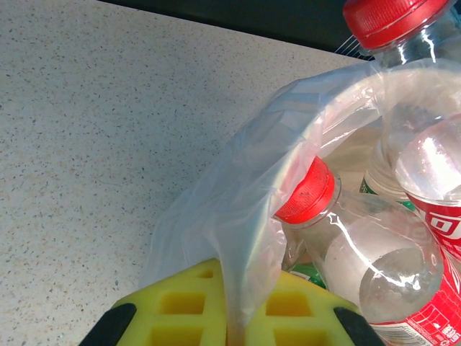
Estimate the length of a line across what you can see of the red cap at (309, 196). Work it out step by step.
Physical span ~ 2.6 cm
Opposite edges: (291, 223), (329, 170)
Span in pixels = sqrt((329 - 291)**2 + (223 - 170)**2) = 65 px
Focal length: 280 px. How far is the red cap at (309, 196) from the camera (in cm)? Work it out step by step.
Distance from the camera = focal length * physical span / span in pixels = 280 * 2.6 / 65 = 11.2 cm
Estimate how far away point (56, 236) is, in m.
0.31
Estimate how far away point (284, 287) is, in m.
0.07
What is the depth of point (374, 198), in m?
0.12
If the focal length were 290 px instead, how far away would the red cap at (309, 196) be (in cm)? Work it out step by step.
Distance from the camera = focal length * physical span / span in pixels = 290 * 2.6 / 65 = 11.6 cm
